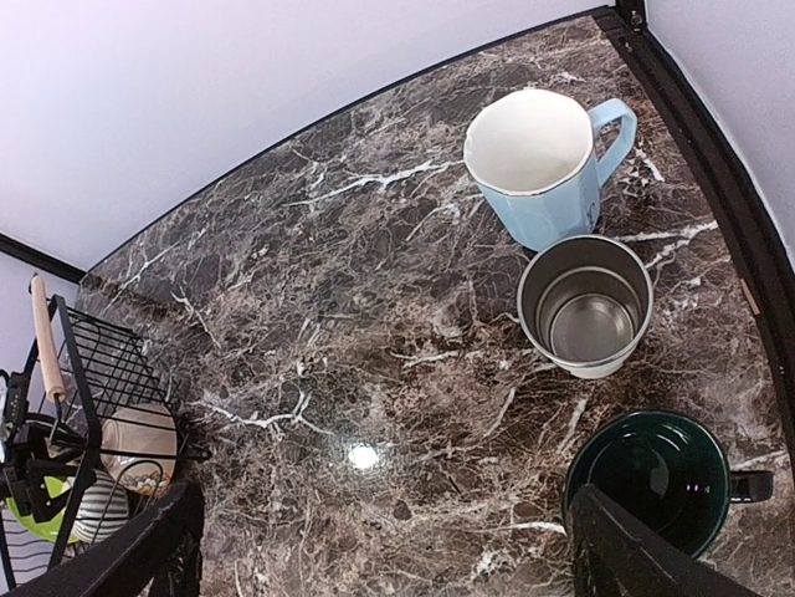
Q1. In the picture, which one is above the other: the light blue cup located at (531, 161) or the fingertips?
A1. In the picture, the light blue cup located at (531, 161) is above the fingertips.

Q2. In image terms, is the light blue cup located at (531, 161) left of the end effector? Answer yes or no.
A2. No.

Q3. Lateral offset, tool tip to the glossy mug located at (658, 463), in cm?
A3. About 17.8 centimeters right, I think.

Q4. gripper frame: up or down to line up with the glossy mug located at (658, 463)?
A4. The gripper should go down.

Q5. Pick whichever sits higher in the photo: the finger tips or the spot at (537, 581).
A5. The finger tips are higher in the photo.

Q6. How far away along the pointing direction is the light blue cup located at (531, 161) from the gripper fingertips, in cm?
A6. Around 20.6 centimeters forward.

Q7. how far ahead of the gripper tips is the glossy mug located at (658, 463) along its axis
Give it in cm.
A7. Looks like 9.6 centimeters.

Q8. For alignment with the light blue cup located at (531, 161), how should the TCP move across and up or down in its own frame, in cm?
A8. It's 9.2 centimeters right and 5.8 centimeters up.

